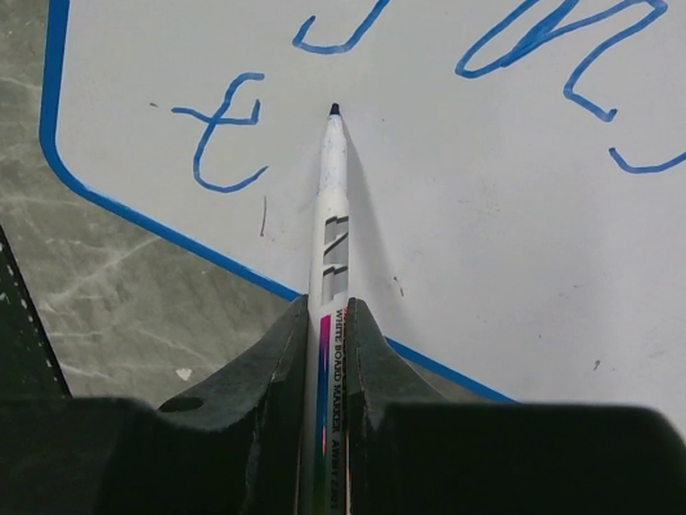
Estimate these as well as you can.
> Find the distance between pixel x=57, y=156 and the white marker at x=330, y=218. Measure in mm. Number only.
120
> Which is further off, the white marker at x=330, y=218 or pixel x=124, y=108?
pixel x=124, y=108
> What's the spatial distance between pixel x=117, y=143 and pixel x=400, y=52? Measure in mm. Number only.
107
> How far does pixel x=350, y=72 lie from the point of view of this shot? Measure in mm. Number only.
156
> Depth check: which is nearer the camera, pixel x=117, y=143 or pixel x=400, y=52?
pixel x=400, y=52
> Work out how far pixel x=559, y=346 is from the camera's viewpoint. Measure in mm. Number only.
200
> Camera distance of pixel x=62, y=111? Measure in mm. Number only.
179
